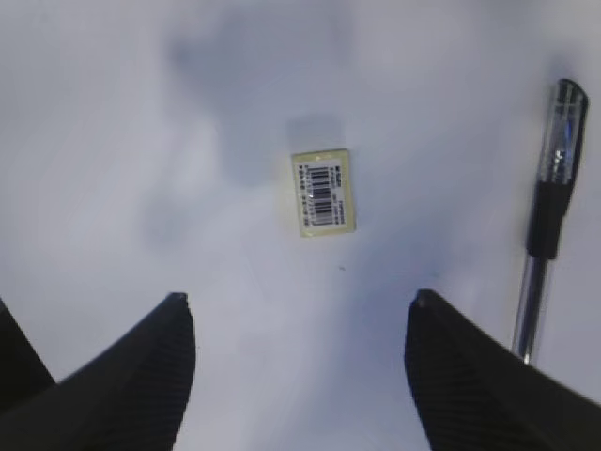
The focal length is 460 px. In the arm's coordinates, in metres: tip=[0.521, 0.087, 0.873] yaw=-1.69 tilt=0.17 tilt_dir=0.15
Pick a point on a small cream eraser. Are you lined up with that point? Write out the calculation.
Small cream eraser: pixel (323, 192)
Going straight down, the gripper lands at: (302, 221)
Error right in the image ~ 0.009 m
Error up in the image ~ 0.013 m
Image right, in the arm's axes = (cos(yaw), sin(yaw)) = (cos(-1.69), sin(-1.69)) = (-0.119, -0.993)
Image up, in the arm's axes = (-sin(yaw), cos(yaw)) = (0.993, -0.119)
Move = error right * image right + error up * image up = 0.009 * (-0.119, -0.993) + 0.013 * (0.993, -0.119) = (0.012, -0.010) m
Goal = tip + move = (0.521, 0.087) + (0.012, -0.010) = (0.533, 0.077) m
Distance to move = sqrt(0.012**2 + (-0.010)**2) = 0.016 m
Lined up (within 0.02 m)? 0.016 < 0.02, so yes
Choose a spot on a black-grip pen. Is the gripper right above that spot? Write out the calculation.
Black-grip pen: pixel (545, 226)
Going straight down, the gripper lands at: (302, 221)
Error right in the image ~ 0.098 m
Error up in the image ~ 0.001 m
Image right, in the arm's axes = (cos(yaw), sin(yaw)) = (cos(-1.69), sin(-1.69)) = (-0.119, -0.993)
Image up, in the arm's axes = (-sin(yaw), cos(yaw)) = (0.993, -0.119)
Move = error right * image right + error up * image up = 0.098 * (-0.119, -0.993) + 0.001 * (0.993, -0.119) = (-0.011, -0.097) m
Goal = tip + move = (0.521, 0.087) + (-0.011, -0.097) = (0.510, -0.010) m
Distance to move = sqrt((-0.011)**2 + (-0.097)**2) = 0.098 m
Lined up (within 0.02 m)? 0.098 >= 0.02, so no
